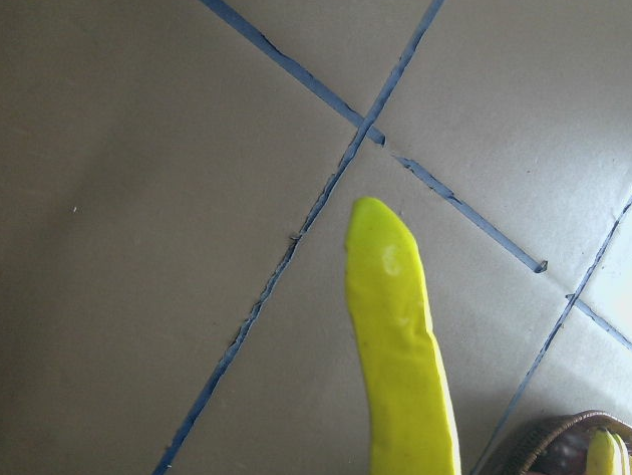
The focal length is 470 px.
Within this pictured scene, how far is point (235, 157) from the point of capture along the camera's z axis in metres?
0.351

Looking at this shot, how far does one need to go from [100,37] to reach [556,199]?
48.1 centimetres

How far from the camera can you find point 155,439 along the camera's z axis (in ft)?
1.252

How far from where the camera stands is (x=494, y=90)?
448 millimetres

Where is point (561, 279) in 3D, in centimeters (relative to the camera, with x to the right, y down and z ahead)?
(30.3, 5.2, 57.5)

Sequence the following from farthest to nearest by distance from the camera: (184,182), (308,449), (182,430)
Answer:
(308,449) → (182,430) → (184,182)

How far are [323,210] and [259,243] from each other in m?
0.062

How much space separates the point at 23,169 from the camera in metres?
0.292

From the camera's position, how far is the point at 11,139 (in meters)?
0.285

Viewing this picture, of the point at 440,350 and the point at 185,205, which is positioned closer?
the point at 185,205

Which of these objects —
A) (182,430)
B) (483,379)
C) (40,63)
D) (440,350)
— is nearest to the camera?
(40,63)

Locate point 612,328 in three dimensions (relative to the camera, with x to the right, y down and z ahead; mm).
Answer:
(421, 130, 659)

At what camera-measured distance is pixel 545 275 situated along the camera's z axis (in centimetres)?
55.9

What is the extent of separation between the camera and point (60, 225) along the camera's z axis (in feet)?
1.016

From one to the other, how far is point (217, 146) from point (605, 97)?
1.471ft

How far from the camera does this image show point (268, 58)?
34.3 cm

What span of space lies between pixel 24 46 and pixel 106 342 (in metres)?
0.203

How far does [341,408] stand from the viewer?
1.529ft

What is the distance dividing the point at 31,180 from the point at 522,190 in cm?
45.2

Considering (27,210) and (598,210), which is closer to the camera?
(27,210)

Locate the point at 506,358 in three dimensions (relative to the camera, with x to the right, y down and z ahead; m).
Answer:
(0.231, 0.146, 0.565)

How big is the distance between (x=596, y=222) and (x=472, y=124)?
0.254 metres

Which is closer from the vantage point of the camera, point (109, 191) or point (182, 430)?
point (109, 191)
